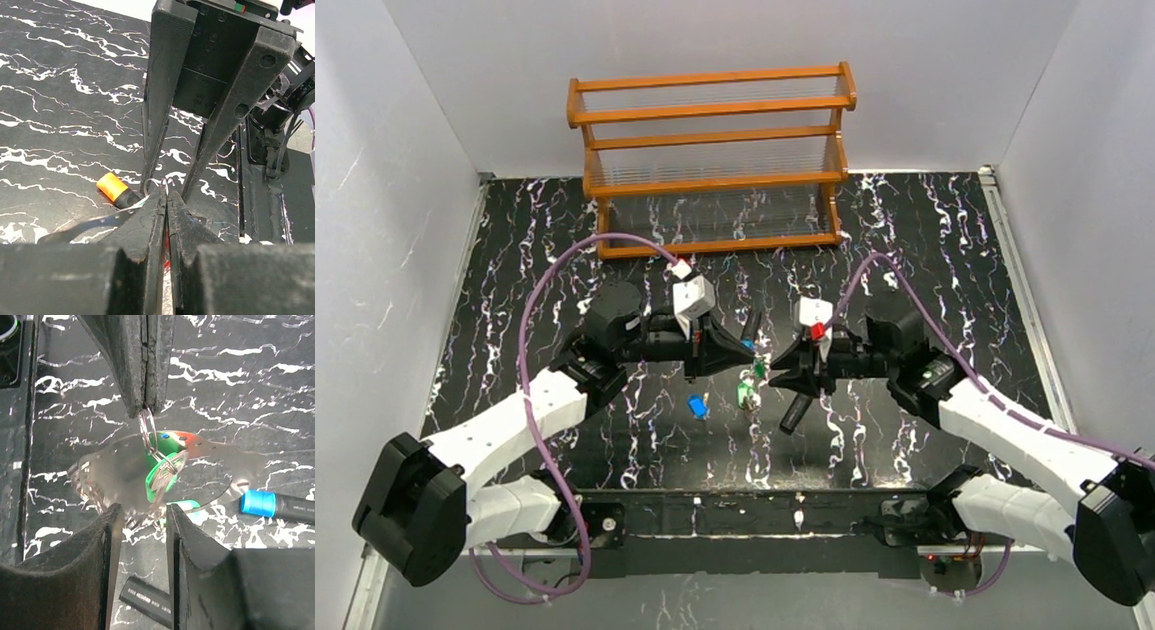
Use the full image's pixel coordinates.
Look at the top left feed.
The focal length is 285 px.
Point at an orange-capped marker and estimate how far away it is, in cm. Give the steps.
Location: (112, 187)
Edge pixels: (111, 201), (125, 183)
Apparent span = √((125 - 111)² + (201 - 183)²) = 23 px
Physical span ≈ 2.8 cm
Depth = focal length · physical span / apparent span = 285 · 2.8 / 23 = 34.7 cm
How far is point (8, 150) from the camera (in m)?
0.37
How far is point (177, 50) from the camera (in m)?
0.15
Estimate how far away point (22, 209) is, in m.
0.33
